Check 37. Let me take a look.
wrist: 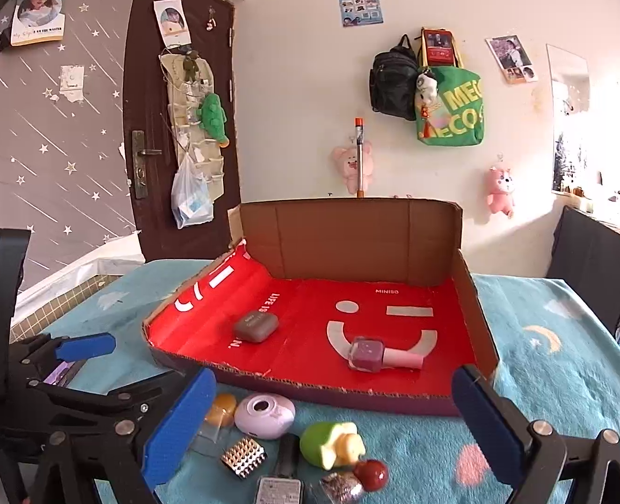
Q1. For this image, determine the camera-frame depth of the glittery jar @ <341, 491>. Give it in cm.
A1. about 13.6 cm

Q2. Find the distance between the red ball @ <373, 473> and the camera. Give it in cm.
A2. about 14.8 cm

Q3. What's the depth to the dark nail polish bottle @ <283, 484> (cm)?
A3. about 14.8 cm

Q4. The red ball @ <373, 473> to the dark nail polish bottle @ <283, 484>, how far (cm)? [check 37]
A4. about 6.3 cm

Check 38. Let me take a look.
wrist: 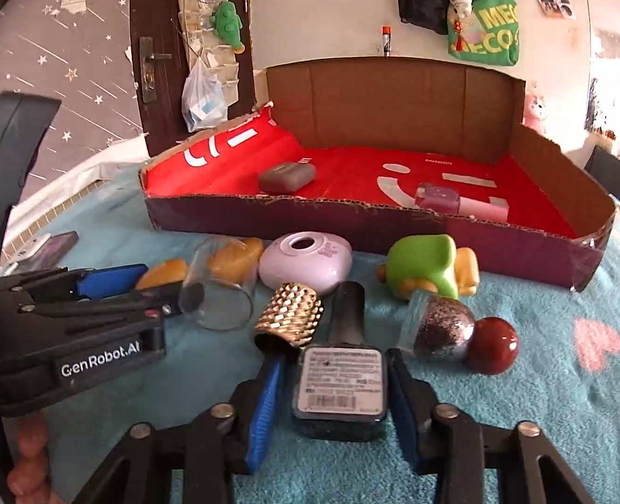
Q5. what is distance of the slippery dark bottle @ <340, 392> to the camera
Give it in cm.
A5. about 8.9 cm

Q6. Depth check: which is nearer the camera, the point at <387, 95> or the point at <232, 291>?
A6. the point at <232, 291>

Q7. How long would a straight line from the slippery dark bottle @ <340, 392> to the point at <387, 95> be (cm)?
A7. about 37.3 cm

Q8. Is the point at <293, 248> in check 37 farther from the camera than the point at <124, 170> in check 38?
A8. no

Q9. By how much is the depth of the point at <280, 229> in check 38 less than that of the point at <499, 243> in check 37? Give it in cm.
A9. 110.0 cm

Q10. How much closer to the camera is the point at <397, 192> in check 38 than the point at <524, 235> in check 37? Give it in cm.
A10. 97.4 cm

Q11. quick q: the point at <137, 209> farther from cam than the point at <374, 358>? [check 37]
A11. yes

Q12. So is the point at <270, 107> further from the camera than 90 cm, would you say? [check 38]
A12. no

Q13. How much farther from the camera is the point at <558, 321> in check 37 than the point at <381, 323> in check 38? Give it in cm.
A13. 15.8 cm

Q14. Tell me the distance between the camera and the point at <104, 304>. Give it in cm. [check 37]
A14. about 47.3 cm

